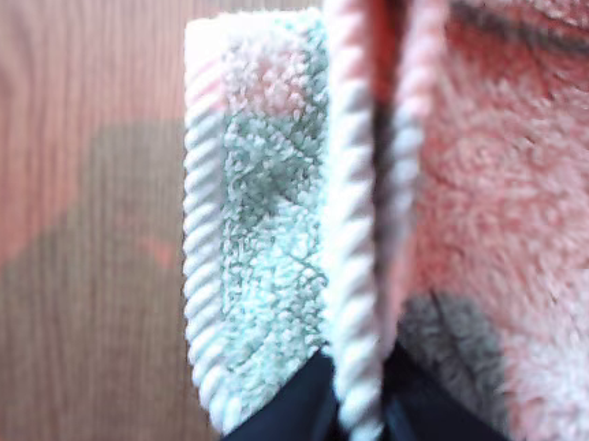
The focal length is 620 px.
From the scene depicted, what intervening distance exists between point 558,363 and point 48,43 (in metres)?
0.185

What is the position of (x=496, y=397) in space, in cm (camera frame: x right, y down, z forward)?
(4.7, 4.1, 14.1)

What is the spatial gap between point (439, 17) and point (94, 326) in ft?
0.458

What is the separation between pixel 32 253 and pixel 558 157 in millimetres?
160

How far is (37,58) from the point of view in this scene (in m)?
0.213

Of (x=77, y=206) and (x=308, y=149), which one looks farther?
(x=77, y=206)

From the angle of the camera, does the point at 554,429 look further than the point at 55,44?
No

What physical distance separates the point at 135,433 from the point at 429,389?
119 mm

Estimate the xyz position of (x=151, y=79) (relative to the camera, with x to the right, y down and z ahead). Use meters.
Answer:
(-0.046, -0.046, 0.204)

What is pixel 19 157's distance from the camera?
20.9 centimetres

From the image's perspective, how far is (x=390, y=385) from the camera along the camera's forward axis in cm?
10.1

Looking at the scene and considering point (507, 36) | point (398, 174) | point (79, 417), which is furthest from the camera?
point (79, 417)

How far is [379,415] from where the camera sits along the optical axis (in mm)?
97

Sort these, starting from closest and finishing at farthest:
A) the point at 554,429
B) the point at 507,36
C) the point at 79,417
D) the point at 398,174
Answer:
the point at 398,174 < the point at 554,429 < the point at 507,36 < the point at 79,417

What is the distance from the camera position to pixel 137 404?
190mm

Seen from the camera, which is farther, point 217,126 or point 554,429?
point 217,126

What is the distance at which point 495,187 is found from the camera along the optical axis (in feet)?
0.502

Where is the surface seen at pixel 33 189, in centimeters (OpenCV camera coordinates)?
(-8.4, -1.0, 20.6)

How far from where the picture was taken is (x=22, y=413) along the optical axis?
19.7cm

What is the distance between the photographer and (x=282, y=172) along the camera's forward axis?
176 millimetres

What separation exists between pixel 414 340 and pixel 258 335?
0.041m

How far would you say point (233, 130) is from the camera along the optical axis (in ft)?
0.578

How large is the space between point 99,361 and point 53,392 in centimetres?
1.7
